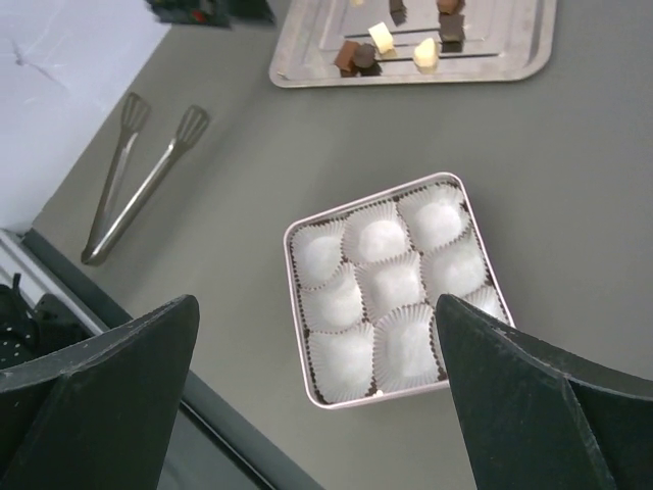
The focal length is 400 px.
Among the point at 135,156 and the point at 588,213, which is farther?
the point at 135,156

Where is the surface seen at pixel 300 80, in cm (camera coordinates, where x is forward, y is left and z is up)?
(53.9, 3.5, 22.8)

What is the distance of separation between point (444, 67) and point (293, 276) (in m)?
0.31

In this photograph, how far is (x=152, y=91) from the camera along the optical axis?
65.0 cm

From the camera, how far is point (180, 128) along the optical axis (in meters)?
0.60

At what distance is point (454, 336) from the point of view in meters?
0.13

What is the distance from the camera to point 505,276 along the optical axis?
37.5 centimetres

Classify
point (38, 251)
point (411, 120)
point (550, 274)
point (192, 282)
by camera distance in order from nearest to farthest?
point (550, 274), point (411, 120), point (192, 282), point (38, 251)

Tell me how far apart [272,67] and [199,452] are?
49.2 cm

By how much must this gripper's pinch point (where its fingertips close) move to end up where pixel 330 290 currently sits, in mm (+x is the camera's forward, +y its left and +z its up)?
(251, -7, -22)

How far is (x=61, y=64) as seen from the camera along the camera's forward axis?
647mm

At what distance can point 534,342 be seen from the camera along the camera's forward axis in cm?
9.7

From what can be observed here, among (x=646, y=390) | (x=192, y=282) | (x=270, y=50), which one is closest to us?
(x=646, y=390)

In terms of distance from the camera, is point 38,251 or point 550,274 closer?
point 550,274

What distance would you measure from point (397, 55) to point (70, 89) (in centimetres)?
55.3

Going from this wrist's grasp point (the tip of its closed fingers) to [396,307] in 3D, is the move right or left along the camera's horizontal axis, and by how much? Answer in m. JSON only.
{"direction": "right", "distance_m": 0.068}

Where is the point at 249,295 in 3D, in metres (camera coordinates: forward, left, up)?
(0.464, 0.089, -0.054)

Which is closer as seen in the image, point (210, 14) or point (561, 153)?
point (210, 14)

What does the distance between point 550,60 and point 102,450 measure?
0.52 m

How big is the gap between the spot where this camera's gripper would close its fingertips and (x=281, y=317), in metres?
0.30

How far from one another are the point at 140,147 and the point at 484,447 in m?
0.64

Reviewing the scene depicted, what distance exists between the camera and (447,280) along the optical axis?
0.37m

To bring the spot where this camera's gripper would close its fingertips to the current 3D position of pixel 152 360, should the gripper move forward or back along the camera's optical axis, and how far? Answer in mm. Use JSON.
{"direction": "back", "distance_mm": 41}

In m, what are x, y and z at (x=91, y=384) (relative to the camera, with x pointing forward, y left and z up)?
(0.080, 0.048, -0.028)

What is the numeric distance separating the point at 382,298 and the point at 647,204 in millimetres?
252

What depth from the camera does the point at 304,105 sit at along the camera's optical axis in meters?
0.53

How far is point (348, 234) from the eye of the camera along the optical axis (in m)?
0.41
